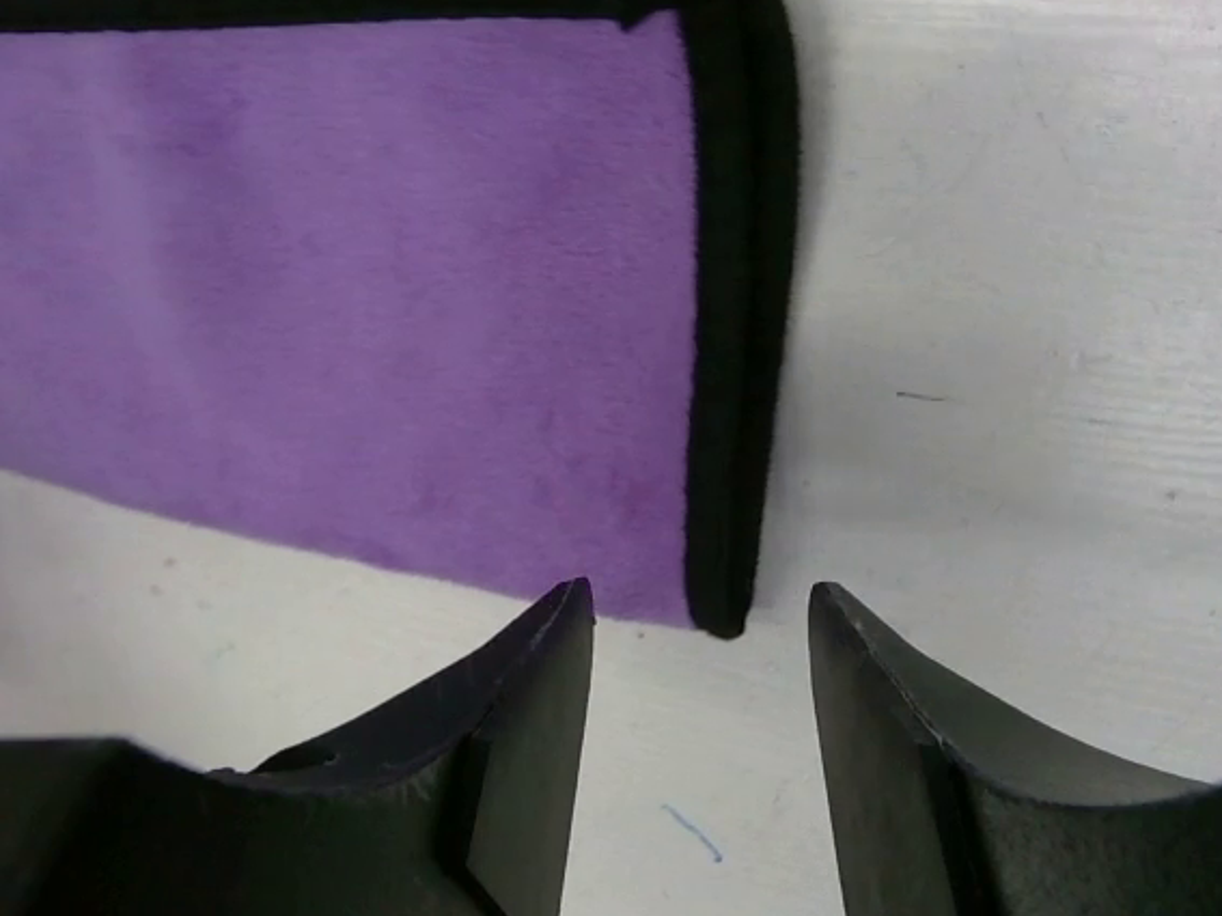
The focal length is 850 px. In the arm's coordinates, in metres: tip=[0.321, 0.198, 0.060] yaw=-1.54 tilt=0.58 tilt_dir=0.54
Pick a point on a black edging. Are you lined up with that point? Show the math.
Black edging: at (740, 54)
Going straight down, the gripper lands at: (765, 504)
Offset right in the image ≈ -0.005 m
Offset up in the image ≈ 0.090 m
Image right, in the arm's axes = (cos(yaw), sin(yaw)) = (cos(-1.54), sin(-1.54)) = (0.031, -1.000)
Image up, in the arm's axes = (-sin(yaw), cos(yaw)) = (1.000, 0.031)
Move = offset right * image right + offset up * image up = -0.005 * (0.031, -1.000) + 0.090 * (1.000, 0.031) = (0.090, 0.008) m
Goal = tip + move = (0.321, 0.198) + (0.090, 0.008) = (0.411, 0.206) m
Distance to move = sqrt(0.090^2 + 0.008^2) = 0.090 m
Lined up (within 0.02 m)? 0.090 >= 0.02, so no
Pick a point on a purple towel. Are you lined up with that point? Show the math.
Purple towel: at (352, 292)
Going straight down, the gripper lands at: (765, 504)
Offset right in the image ≈ -0.103 m
Offset up in the image ≈ 0.043 m
Image right, in the arm's axes = (cos(yaw), sin(yaw)) = (cos(-1.54), sin(-1.54)) = (0.031, -1.000)
Image up, in the arm's axes = (-sin(yaw), cos(yaw)) = (1.000, 0.031)
Move = offset right * image right + offset up * image up = -0.103 * (0.031, -1.000) + 0.043 * (1.000, 0.031) = (0.040, 0.104) m
Goal = tip + move = (0.321, 0.198) + (0.040, 0.104) = (0.361, 0.302) m
Distance to move = sqrt(0.040^2 + 0.104^2) = 0.111 m
Lined up (within 0.02 m)? 0.111 >= 0.02, so no
